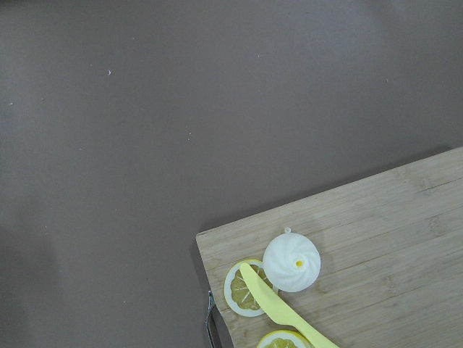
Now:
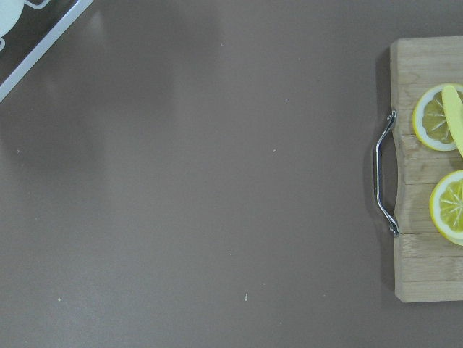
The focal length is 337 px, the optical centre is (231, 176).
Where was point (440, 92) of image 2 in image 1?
[238, 269]
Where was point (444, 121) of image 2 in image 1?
[249, 292]
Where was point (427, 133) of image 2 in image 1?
[239, 305]
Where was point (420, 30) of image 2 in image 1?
[217, 217]
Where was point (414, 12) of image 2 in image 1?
[208, 205]
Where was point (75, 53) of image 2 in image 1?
out of view
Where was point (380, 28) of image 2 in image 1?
[185, 224]
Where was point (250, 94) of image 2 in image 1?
[93, 306]
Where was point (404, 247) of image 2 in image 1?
out of view
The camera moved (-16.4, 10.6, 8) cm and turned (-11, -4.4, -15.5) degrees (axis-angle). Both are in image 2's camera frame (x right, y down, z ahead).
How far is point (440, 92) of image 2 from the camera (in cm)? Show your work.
Match in image 1: (238, 269)
Lens distortion: small
Corrected for the turn = (238, 269) rotated by (11, 4.4, 15.5) degrees = (247, 205)
Disparity in x = 247 - 440 = -193 px
Pixels from centre = 247 - 231 = 16 px
Depth = (focal length * move right - pixels from centre * move ahead) / disparity = (337 * (-16.4) - 16 * 8) / (-193) = (-5526.8 - 128) / (-193) = -5654.8 / (-193) = 29.3 cm
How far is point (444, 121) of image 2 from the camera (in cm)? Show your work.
Match in image 1: (249, 292)
Lens distortion: small
Corrected for the turn = (249, 292) rotated by (11, 4.4, 15.5) degrees = (252, 228)
Disparity in x = 252 - 444 = -192 px
Pixels from centre = 252 - 231 = 21 px
Depth = (focal length * move right - pixels from centre * move ahead) / disparity = (337 * (-16.4) - 21 * 8) / (-192) = (-5526.8 - 168) / (-192) = -5694.8 / (-192) = 29.7 cm
